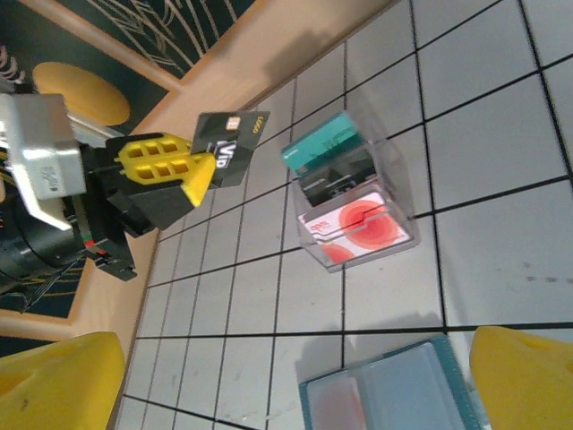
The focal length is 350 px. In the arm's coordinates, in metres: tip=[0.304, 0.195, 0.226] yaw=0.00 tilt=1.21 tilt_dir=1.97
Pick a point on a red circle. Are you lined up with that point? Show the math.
Red circle: at (372, 230)
Where the gripper would land if it went straight down: (544, 402)
Error right in the picture: about -0.077 m
Error up in the picture: about 0.142 m
Picture right, in the arm's axes = (cos(yaw), sin(yaw)) = (cos(0.00), sin(0.00)) = (1.000, 0.000)
Picture up, in the arm's axes = (-sin(yaw), cos(yaw)) = (0.000, 1.000)
Move = error right * picture right + error up * picture up = -0.077 * (1.000, 0.000) + 0.142 * (0.000, 1.000) = (-0.077, 0.142) m
New position = tip + move = (0.304, 0.195) + (-0.077, 0.142) = (0.227, 0.337) m
Length of the move = sqrt((-0.077)^2 + 0.142^2) = 0.162 m
Lined up (within 0.02 m)? 0.162 >= 0.02, so no
